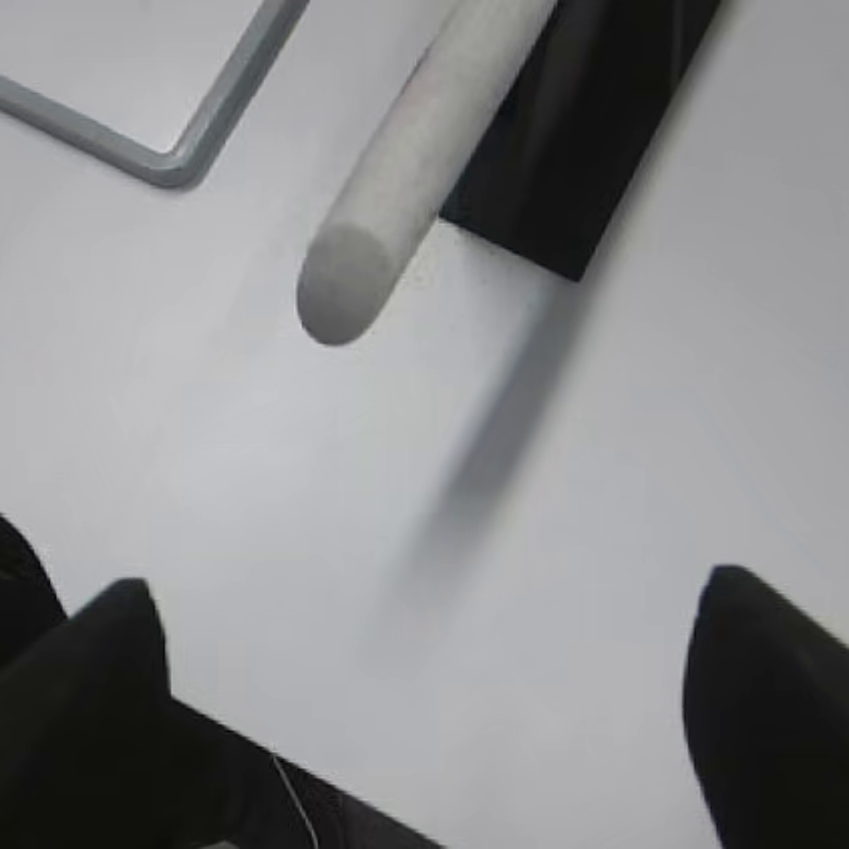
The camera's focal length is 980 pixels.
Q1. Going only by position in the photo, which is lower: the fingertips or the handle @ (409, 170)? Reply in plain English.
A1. The fingertips are lower in the photo.

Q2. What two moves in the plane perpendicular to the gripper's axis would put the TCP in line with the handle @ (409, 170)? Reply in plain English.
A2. The in-plane displacement from the gripper axis to the handle @ (409, 170) amounts to 0.1 inches to the left and 1.7 inches up.

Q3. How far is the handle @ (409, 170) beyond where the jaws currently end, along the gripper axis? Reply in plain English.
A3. The remaining forward travel before the fingers are even with the handle @ (409, 170) is 3.6 inches.

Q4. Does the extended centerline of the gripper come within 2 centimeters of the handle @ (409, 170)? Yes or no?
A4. no

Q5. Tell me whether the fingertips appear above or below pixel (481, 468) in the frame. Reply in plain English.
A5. In the frame, the fingertips are below pixel (481, 468).

